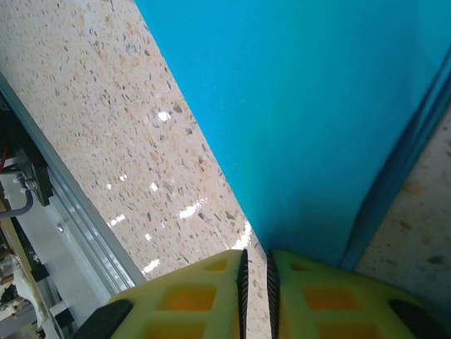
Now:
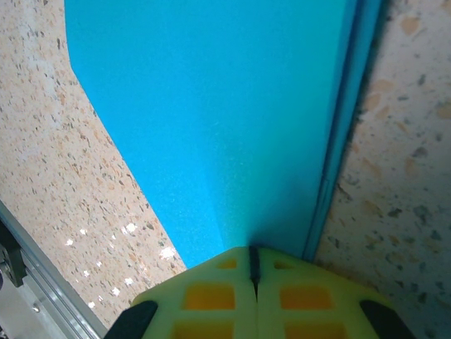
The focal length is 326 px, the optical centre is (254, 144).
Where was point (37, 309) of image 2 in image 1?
[62, 230]
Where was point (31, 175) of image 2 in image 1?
[54, 73]
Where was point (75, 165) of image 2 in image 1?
[97, 45]
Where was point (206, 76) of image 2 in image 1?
out of view
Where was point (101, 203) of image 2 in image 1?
[124, 89]
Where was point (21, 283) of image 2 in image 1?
[47, 203]
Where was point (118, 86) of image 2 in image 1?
out of view
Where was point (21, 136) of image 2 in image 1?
[44, 22]
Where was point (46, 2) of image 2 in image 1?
out of view
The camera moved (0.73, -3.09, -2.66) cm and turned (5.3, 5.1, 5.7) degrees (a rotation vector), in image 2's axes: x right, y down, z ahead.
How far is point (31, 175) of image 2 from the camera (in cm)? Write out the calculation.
Match in image 1: (54, 73)
Lens distortion: small
Corrected for the turn = (54, 73) rotated by (-5.3, -5.1, -5.7) degrees = (10, 123)
Shift in y = 123 - 175 = -52 px
Pixels from centre = 123 - 144 = -21 px
Depth = (focal length · move down - pixels from centre · move ahead) / shift = (326 · (-3.09) - (-21) · (-2.66)) / (-52) = (-1007.34 - 55.86) / (-52) = -1063.2 / (-52) = 20.4 cm
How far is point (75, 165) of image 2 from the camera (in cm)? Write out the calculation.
Match in image 1: (97, 45)
Lens distortion: small
Corrected for the turn = (97, 45) rotated by (-5.3, -5.1, -5.7) degrees = (56, 91)
Shift in y = 91 - 165 = -74 px
Pixels from centre = 91 - 144 = -53 px
Depth = (focal length · move down - pixels from centre · move ahead) / shift = (326 · (-3.09) - (-53) · (-2.66)) / (-74) = (-1007.34 - 140.98) / (-74) = -1148.32 / (-74) = 15.5 cm
